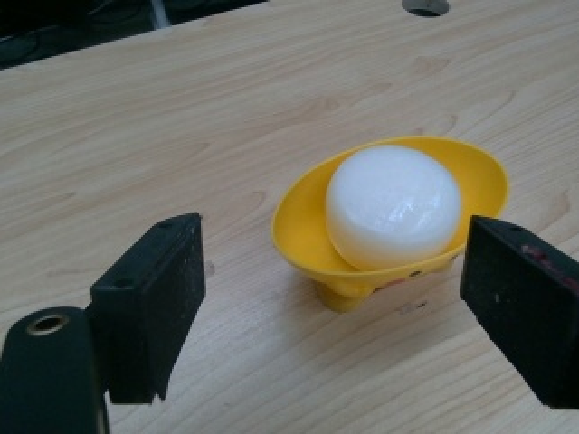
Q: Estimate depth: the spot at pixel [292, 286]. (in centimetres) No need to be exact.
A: Close to 23 centimetres.
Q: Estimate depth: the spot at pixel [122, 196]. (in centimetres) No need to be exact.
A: Close to 27 centimetres.
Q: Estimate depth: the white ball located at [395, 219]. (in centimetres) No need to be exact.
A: Close to 18 centimetres.
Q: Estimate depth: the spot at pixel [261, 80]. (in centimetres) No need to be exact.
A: Close to 34 centimetres.
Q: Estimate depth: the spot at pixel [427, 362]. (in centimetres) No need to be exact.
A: Close to 20 centimetres.
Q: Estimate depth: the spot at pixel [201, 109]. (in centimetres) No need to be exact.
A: Close to 32 centimetres.
